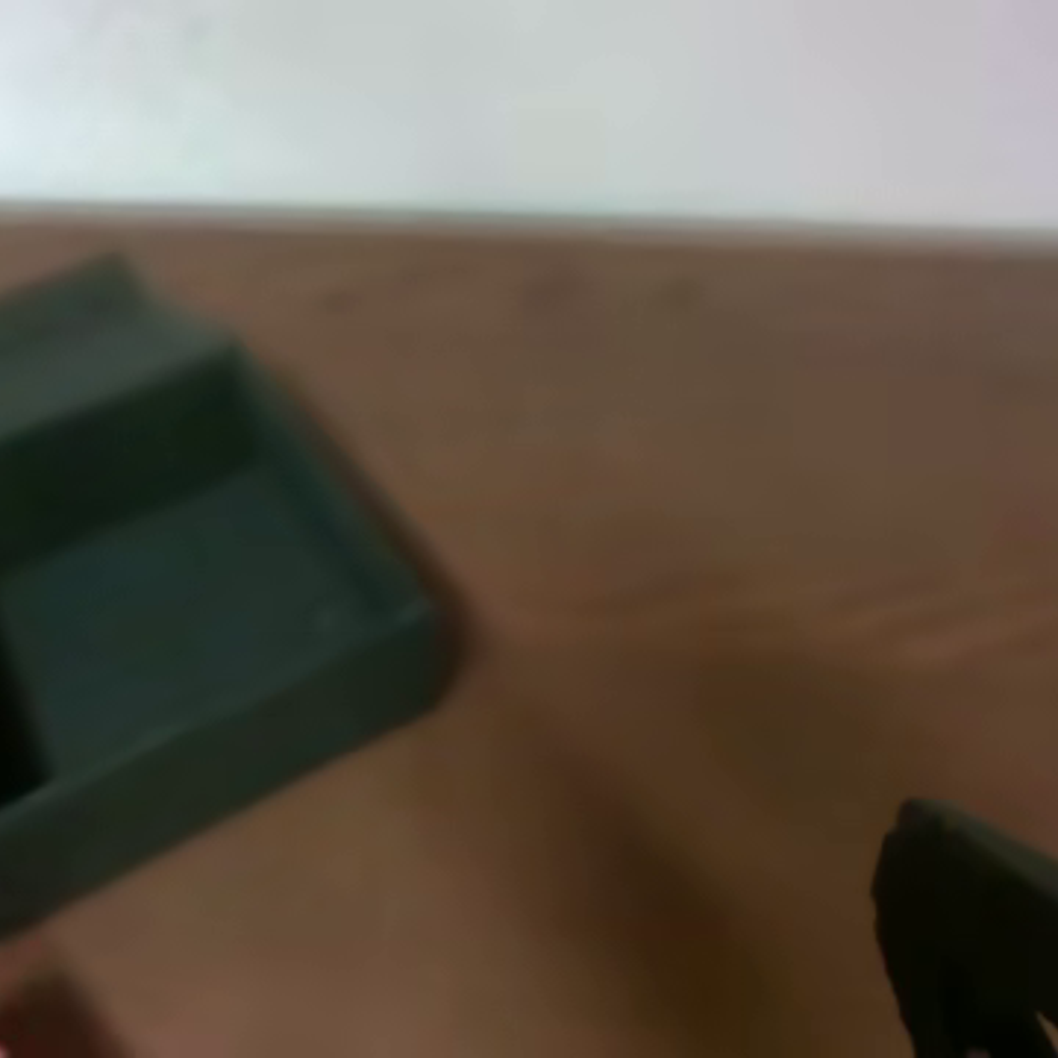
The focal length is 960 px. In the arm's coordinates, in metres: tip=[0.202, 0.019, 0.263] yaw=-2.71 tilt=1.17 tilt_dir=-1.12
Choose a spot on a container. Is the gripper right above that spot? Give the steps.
Container: at (142, 645)
Spot straight below the gripper: below the image
Error right in the image ~ -0.140 m
Error up in the image ~ 0.221 m
Image right, in the arm's axes = (cos(yaw), sin(yaw)) = (cos(-2.71), sin(-2.71)) = (-0.908, -0.418)
Image up, in the arm's axes = (-sin(yaw), cos(yaw)) = (0.418, -0.908)
Move = error right * image right + error up * image up = -0.140 * (-0.908, -0.418) + 0.221 * (0.418, -0.908) = (0.219, -0.142) m
New position = tip + move = (0.202, 0.019) + (0.219, -0.142) = (0.421, -0.123) m
Distance to move = sqrt(0.219**2 + (-0.142)**2) = 0.261 m
Lined up (within 0.02 m)? 0.261 >= 0.02, so no
